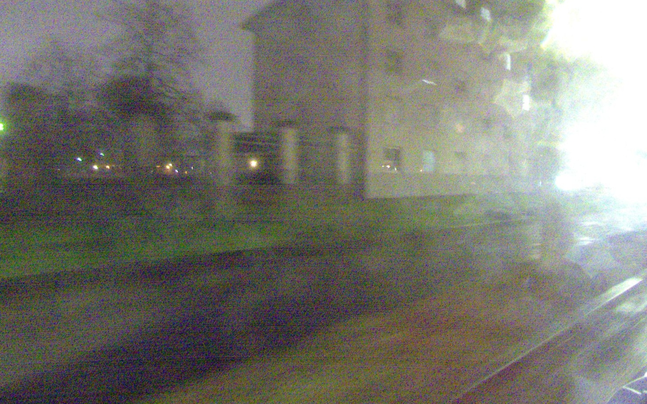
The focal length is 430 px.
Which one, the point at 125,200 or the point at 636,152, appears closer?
the point at 125,200

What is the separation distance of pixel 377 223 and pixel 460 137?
19398mm

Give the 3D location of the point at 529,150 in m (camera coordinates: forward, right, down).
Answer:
(37.20, 17.26, -4.24)

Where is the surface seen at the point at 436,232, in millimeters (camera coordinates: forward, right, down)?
(10627, 2701, 700)

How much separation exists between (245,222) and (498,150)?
27.2 meters

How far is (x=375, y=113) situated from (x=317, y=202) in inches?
282

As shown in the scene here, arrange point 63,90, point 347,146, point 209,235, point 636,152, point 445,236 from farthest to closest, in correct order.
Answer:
point 636,152 → point 63,90 → point 347,146 → point 445,236 → point 209,235

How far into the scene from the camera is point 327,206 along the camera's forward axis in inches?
649

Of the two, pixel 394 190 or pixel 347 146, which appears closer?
pixel 347 146

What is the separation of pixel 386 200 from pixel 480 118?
47.0 feet

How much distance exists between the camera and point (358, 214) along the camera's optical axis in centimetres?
1401

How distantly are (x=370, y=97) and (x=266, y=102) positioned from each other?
9094 mm

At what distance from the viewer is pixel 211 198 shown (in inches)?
638

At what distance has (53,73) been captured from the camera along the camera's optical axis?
29642 mm

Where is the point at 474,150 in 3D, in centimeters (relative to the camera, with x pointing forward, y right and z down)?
(3070, 1055, -349)

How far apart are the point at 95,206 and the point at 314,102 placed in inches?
598

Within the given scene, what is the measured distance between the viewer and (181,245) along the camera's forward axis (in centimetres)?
737

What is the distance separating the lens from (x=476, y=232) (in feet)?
35.5

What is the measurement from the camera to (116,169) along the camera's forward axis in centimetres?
1389

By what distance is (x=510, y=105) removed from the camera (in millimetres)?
34462

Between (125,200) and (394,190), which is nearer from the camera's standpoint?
(125,200)

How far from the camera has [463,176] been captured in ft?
97.2

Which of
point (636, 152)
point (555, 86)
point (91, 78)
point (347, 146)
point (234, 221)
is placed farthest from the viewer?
point (636, 152)
